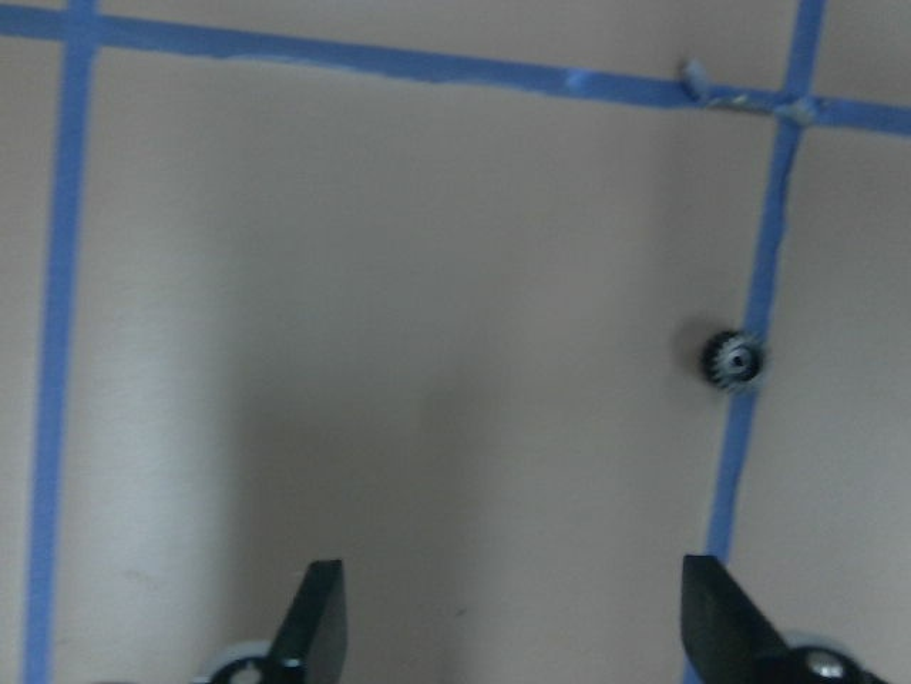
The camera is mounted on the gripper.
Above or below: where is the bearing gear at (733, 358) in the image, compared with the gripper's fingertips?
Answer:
Above.
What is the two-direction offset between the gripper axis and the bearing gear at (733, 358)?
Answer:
Right 3.5in, then up 1.7in.
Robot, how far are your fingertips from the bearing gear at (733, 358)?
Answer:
5.3in.
